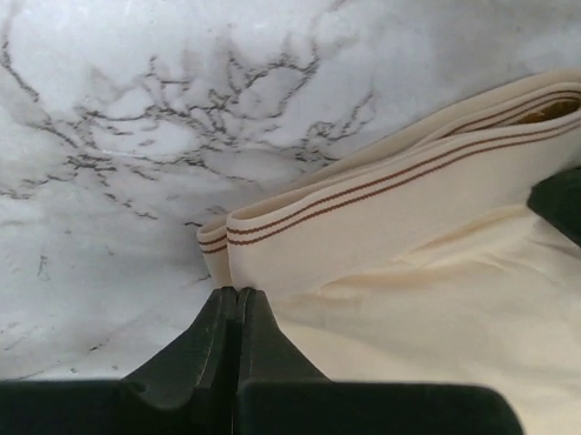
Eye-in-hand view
Q: camera to the spot at pixel x=394, y=299 distance pls
Roughly is fine.
A: 19 centimeters
Q: camera to the spot at pixel x=88, y=369 distance pls
Roughly is fine.
A: 17 centimeters
Q: camera to the spot at pixel x=281, y=93 distance pls
Roughly is fine.
A: 16 centimeters
